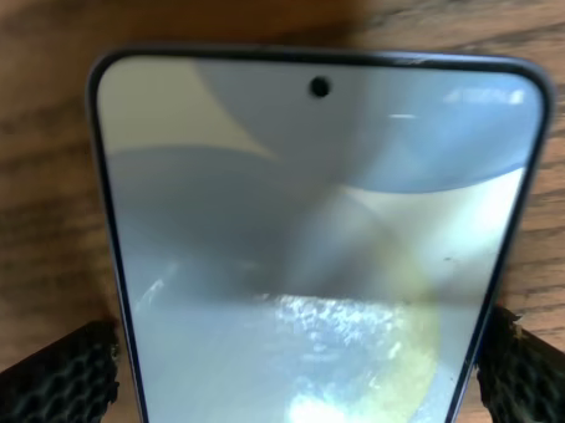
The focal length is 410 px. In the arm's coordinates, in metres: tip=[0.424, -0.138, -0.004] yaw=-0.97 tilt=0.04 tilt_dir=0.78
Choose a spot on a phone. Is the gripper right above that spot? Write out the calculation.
Phone: pixel (315, 172)
Going straight down, the gripper lands at: (280, 343)
Offset right in the picture ≈ 0.006 m
Offset up in the picture ≈ 0.044 m
Picture right, in the arm's axes = (cos(yaw), sin(yaw)) = (cos(-0.97), sin(-0.97)) = (0.565, -0.825)
Picture up, in the arm's axes = (-sin(yaw), cos(yaw)) = (0.825, 0.565)
Move = offset right × picture right + offset up × picture up = 0.006 × (0.565, -0.825) + 0.044 × (0.825, 0.565) = (0.040, 0.020) m
Goal = tip + move = (0.424, -0.138) + (0.040, 0.020) = (0.464, -0.118) m
Distance to move = √(0.040² + 0.020²) = 0.045 m
Lined up (within 0.02 m)? 0.045 ≥ 0.02, so no
